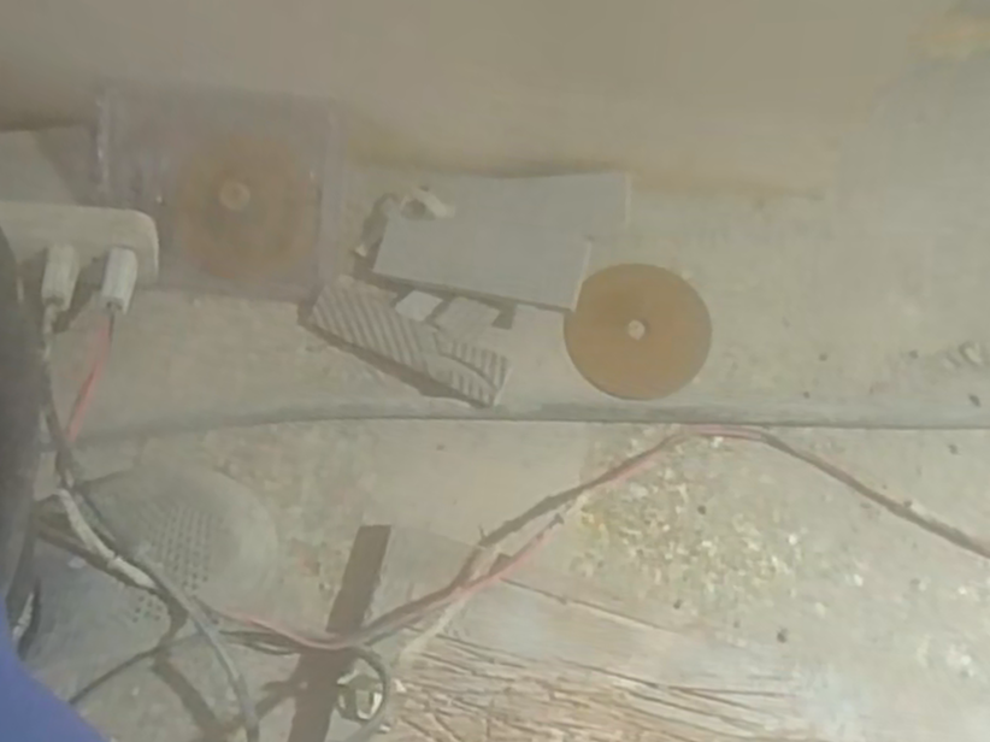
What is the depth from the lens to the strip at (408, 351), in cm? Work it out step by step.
Opposite edges: (315, 301), (504, 385)
Physical size across the line of sight ≈ 14.4 cm
Apparent size = √((504 − 315)² + (385 − 301)²) = 207 px
Focal length ≈ 910 px
Depth = focal length × physical size ÷ apparent size = 910 × 14.4 ÷ 207 = 63.3 cm
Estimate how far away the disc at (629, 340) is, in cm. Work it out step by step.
Opposite edges: (563, 331), (711, 331)
Physical size across the line of sight ≈ 10.5 cm
Apparent size = 711 − 563 = 148 px
Depth = focal length × physical size ÷ apparent size = 910 × 10.5 ÷ 148 = 64.6 cm
